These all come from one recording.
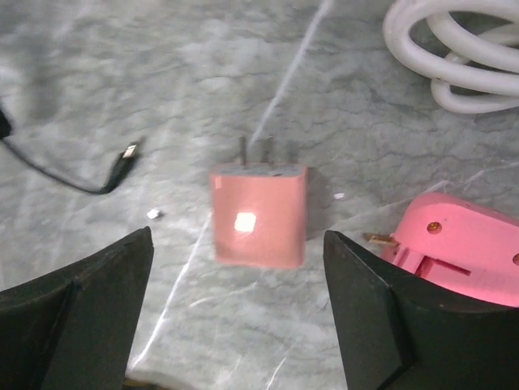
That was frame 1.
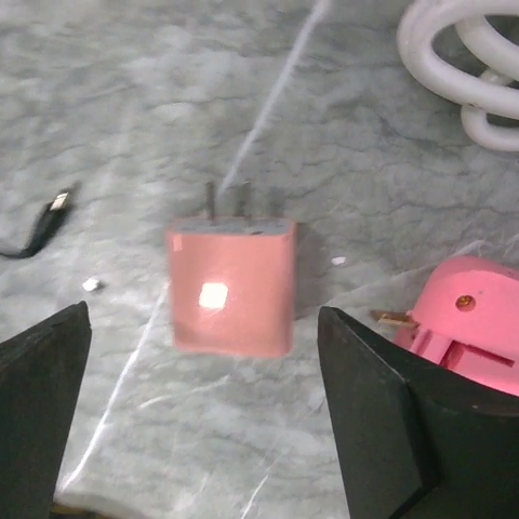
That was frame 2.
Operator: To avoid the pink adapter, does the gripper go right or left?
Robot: left
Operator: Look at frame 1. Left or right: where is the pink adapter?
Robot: right
